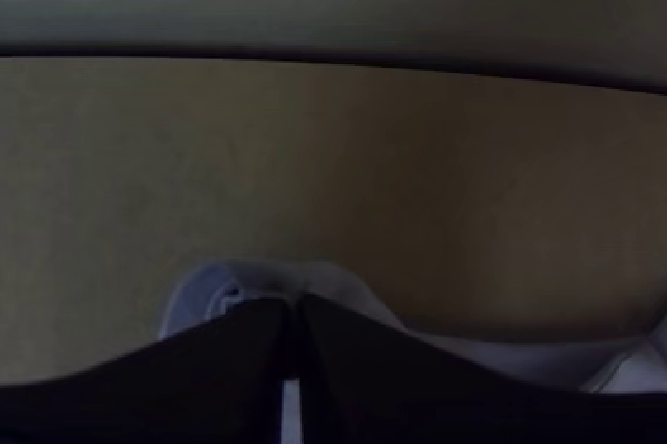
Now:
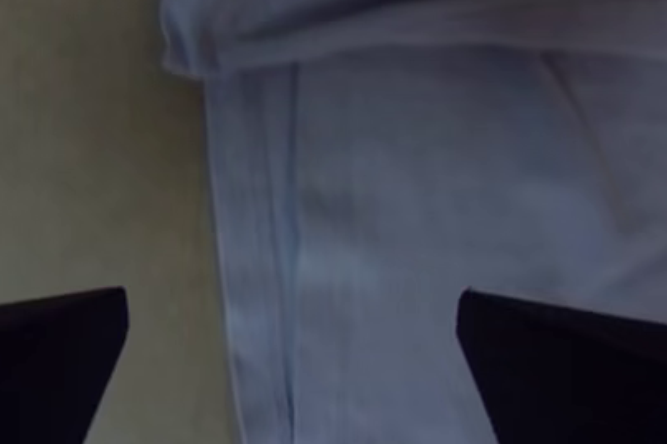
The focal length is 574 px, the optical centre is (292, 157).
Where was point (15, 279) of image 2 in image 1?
out of view
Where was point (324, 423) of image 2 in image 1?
out of view
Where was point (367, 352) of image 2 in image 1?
out of view
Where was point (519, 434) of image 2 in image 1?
on the gripper
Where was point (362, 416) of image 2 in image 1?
out of view
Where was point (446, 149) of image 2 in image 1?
out of view
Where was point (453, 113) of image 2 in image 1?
out of view
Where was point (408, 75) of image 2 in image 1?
out of view
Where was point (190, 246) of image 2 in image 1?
out of view
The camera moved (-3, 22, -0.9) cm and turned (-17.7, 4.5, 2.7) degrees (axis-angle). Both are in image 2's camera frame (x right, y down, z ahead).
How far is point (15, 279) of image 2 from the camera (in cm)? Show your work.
Match in image 1: out of view, so can't triangulate
Estimated depth ≈ 16.1 cm
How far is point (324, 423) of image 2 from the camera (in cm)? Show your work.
Match in image 1: out of view, so can't triangulate
Estimated depth ≈ 17.5 cm
